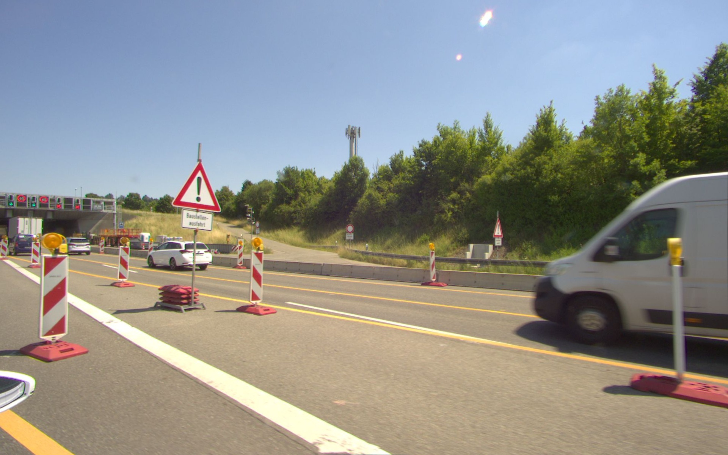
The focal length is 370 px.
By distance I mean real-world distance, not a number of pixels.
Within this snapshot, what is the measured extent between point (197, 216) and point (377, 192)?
1419 inches

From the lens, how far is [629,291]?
5.36 m

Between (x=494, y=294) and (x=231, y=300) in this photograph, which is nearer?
(x=231, y=300)

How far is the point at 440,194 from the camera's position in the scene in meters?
37.6

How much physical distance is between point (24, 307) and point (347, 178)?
46583 mm

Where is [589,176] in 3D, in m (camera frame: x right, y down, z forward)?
(13.88, -3.44, 23.01)

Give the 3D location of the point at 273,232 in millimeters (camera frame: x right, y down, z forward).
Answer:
(-15687, -221, 64440)

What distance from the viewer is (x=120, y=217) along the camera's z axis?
260 feet

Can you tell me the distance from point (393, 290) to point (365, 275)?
13.7ft

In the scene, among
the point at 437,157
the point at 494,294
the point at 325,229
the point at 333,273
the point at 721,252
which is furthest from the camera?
the point at 325,229

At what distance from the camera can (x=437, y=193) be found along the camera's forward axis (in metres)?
37.6

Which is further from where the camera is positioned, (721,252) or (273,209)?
(273,209)

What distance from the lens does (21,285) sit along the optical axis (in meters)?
11.9

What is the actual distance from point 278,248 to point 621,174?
37384 millimetres

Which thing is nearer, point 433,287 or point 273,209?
point 433,287

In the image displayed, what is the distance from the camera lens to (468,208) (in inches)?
1202

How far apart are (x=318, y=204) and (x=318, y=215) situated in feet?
8.34

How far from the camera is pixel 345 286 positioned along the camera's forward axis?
13.1 m

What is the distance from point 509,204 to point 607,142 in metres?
6.87

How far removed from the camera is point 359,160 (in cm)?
5341

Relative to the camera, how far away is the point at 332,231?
5415cm

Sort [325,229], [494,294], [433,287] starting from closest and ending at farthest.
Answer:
[494,294] → [433,287] → [325,229]

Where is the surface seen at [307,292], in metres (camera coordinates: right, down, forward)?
(-1.75, 1.72, 11.48)
